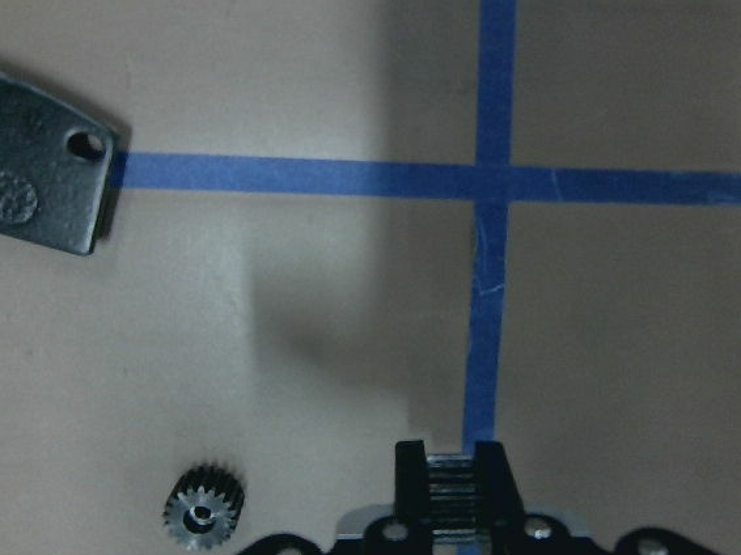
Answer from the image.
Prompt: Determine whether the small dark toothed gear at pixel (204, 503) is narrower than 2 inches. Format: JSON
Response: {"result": true}

